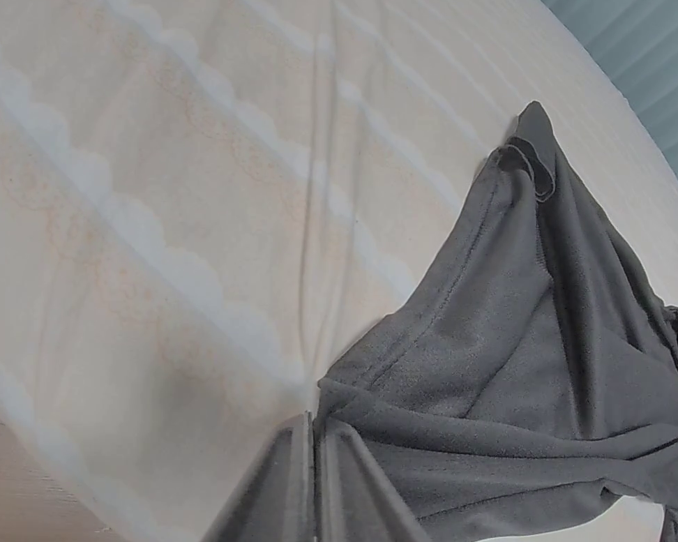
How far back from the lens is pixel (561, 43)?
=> 675 millimeters.
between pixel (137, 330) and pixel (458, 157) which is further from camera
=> Pixel (458, 157).
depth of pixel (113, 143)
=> 120 millimeters.
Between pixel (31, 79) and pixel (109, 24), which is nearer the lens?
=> Pixel (31, 79).
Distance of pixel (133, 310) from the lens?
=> 109 millimeters.
